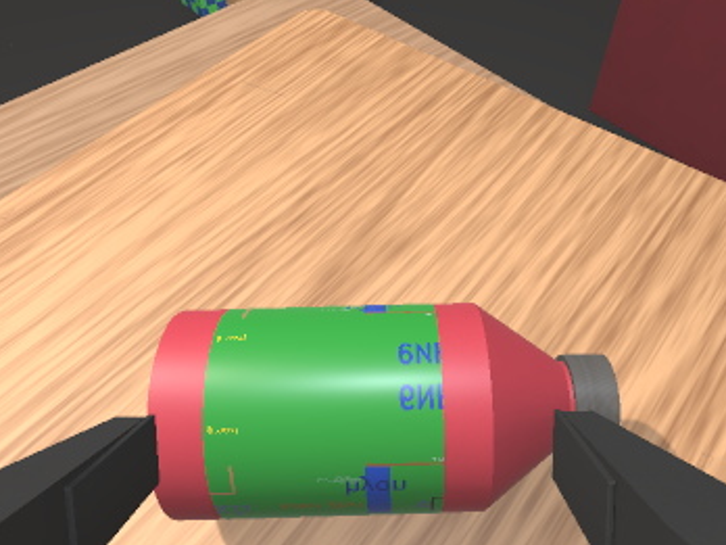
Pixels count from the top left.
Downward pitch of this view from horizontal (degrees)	52
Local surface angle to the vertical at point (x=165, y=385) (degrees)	78
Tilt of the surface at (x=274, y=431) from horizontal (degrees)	36
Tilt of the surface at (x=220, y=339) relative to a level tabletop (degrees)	14
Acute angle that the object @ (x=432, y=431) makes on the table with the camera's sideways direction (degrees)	0
